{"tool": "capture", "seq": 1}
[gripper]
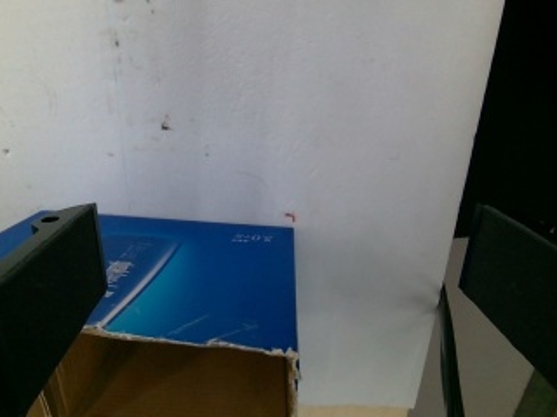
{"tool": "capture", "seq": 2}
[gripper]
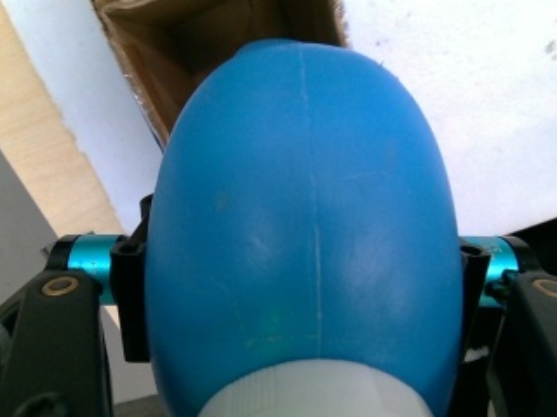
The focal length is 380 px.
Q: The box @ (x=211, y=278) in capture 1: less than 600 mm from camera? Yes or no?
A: yes
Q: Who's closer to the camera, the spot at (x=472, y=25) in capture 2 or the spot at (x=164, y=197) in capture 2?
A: spot at (x=164, y=197) in capture 2
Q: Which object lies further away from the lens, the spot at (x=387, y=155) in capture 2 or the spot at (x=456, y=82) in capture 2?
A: spot at (x=456, y=82) in capture 2
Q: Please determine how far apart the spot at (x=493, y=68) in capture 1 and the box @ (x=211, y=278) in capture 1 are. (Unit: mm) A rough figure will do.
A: 322
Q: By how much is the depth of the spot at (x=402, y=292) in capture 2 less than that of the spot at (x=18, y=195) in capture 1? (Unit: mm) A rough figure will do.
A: 273
